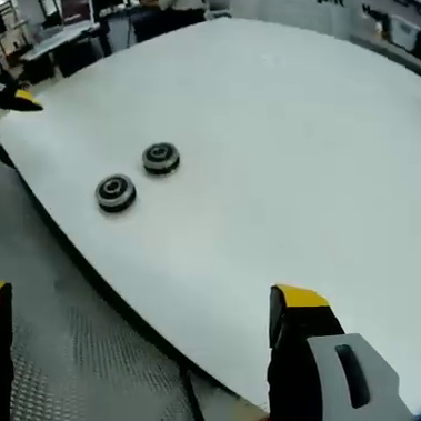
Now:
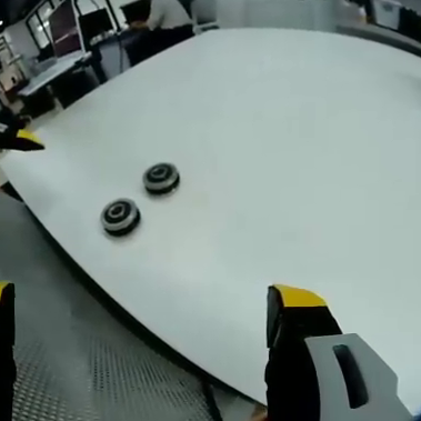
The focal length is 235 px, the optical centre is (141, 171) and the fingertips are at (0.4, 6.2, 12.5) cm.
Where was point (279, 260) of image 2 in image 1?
[278, 258]
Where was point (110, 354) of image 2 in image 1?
[91, 329]
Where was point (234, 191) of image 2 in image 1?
[235, 179]
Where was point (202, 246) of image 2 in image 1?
[199, 232]
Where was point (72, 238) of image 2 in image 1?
[64, 210]
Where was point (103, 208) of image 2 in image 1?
[99, 182]
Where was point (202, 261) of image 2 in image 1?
[198, 248]
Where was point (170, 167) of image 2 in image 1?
[171, 147]
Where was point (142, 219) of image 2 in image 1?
[138, 198]
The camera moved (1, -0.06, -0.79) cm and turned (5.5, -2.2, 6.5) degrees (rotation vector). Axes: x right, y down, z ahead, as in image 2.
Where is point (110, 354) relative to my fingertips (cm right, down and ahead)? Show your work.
Same point in image 1: (91, 329)
Lens distortion: too large to triangulate
Depth ~ 14.5 cm
Right of the camera ~ -2.5 cm
Down from the camera ~ 14.7 cm
Offset = (right, down, depth) - fingertips = (-2.5, 14.7, 14.5) - (0.4, 6.2, 12.5) = (-2.9, 8.5, 2.0) cm
Between the fingers? no
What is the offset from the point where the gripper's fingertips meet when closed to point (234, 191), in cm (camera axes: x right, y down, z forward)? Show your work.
Same point in image 1: (235, 179)
Lens distortion: small
Without the rotation = (235, 179) rotated by (-5.5, 2.2, -6.5) degrees = (248, 191)
Disparity in x = 248 - 234 = 14 px
Pixels from centre = 248 - 141 = 107 px
Depth = (focal length * move right - pixels from centre * move ahead) / disparity = (235 * 1 - 107 * (-0.79)) / 14 = (235 - (-84.53)) / 14 = 319.53 / 14 = 22.8 cm
Right of the camera ~ 9.6 cm
Down from the camera ~ 2.1 cm
Offset = (right, down, depth) - fingertips = (9.6, 2.1, 22.8) - (0.4, 6.2, 12.5) = (9.2, -4.1, 10.3) cm
Between the fingers? no
